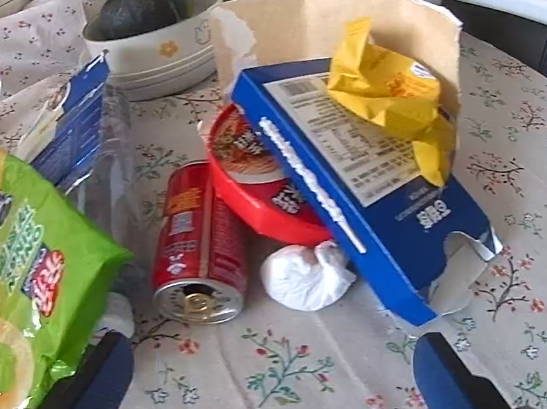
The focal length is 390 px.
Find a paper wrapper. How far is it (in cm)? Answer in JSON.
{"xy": [360, 75], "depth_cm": 20.7}
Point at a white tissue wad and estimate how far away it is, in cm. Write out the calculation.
Position in the image: (304, 279)
Edge pixels: (269, 294), (345, 256)
Apparent size = √((345 - 269)² + (294 - 256)²) = 85 px
Physical size ≈ 4.6 cm
Distance from the camera = focal length × physical size / apparent size = 390 × 4.6 / 85 = 21.1 cm
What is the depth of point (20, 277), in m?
0.17
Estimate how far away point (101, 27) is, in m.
0.33
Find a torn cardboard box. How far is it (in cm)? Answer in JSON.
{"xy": [421, 242], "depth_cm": 19.2}
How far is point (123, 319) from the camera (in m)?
0.19
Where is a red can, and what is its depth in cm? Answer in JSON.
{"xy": [198, 276], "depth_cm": 18.5}
